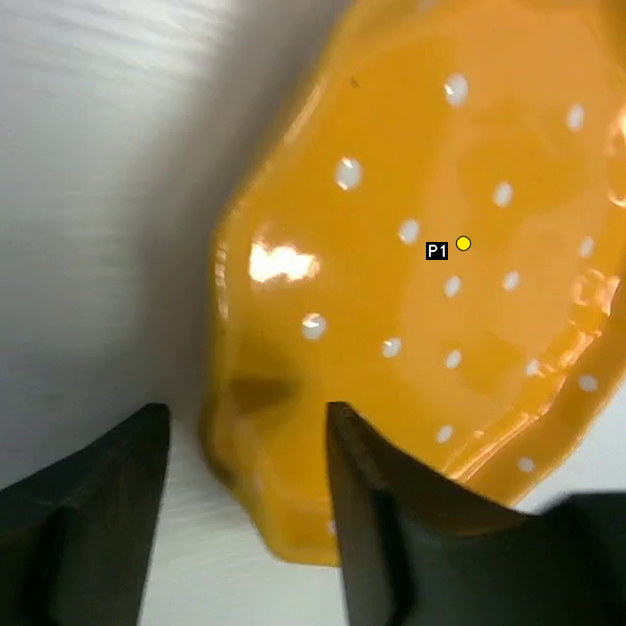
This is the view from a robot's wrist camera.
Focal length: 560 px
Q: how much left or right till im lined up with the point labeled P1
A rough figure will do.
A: 66 millimeters to the right
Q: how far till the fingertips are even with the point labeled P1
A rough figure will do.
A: around 50 millimeters
